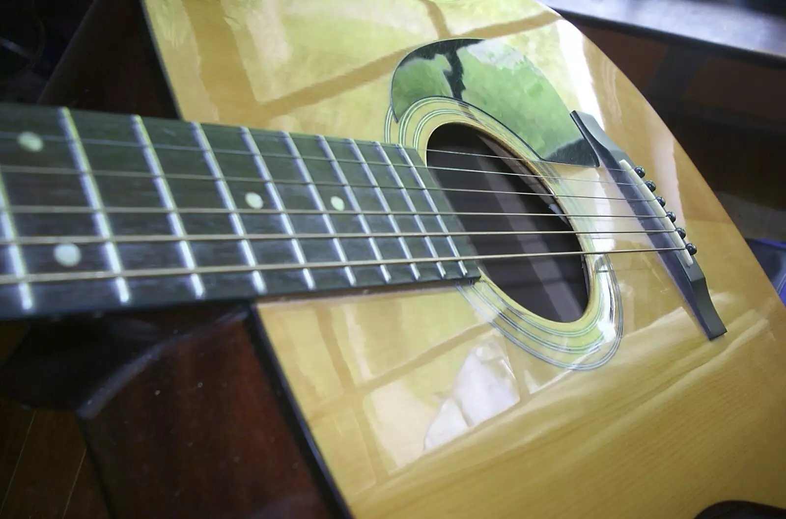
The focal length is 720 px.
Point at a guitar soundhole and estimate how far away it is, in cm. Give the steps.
Position in the image: (514, 215)
Endpoints: (443, 125), (578, 317)
Size in the image = √((578 − 443)² + (317 − 125)²) = 235 px
Physical size ≈ 9.6 cm
Distance = focal length × physical size / size in the image = 720 × 9.6 / 235 = 29.4 cm
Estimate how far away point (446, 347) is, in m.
0.219
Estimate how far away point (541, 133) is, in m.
0.317
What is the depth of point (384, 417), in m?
0.200
